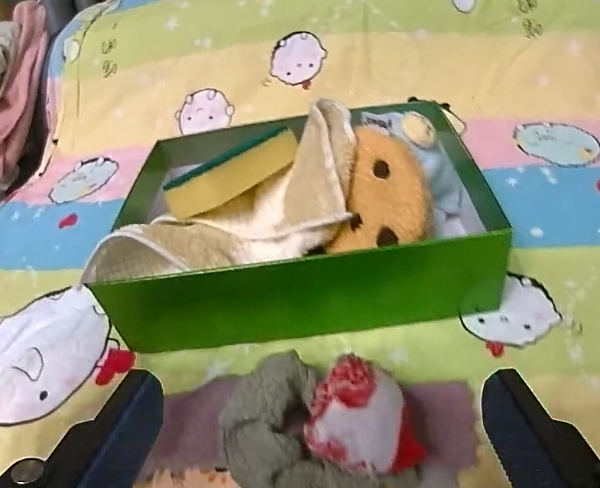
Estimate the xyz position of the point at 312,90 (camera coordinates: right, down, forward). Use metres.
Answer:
(0.014, -0.189, 0.561)

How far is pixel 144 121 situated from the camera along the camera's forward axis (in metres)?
0.61

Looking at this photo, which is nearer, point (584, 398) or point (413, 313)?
point (584, 398)

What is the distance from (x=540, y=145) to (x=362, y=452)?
39.4 centimetres

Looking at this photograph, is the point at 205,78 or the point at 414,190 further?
the point at 205,78

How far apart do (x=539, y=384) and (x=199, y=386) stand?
0.20m

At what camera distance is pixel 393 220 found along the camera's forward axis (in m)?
0.28

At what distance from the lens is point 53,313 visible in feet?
1.23

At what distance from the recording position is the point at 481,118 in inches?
20.44

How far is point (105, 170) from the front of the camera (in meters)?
0.58

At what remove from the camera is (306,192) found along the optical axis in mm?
308

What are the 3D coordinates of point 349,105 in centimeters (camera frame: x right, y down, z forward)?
(6.0, -16.9, 55.8)

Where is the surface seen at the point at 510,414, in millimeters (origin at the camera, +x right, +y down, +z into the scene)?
(47, 38, 93)

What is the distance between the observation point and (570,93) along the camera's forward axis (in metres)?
0.49

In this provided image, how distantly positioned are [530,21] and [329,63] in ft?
0.86

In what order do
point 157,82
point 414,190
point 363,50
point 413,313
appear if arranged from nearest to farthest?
point 414,190 < point 413,313 < point 363,50 < point 157,82

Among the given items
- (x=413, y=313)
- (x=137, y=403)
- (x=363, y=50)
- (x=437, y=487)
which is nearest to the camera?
(x=137, y=403)

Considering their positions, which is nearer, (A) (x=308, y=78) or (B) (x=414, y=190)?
(B) (x=414, y=190)

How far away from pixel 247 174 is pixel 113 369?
0.17m

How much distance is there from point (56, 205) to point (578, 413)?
22.56 inches

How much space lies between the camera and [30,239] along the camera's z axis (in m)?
0.48

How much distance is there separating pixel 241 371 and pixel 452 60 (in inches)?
17.42

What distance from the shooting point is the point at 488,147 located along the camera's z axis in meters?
0.46
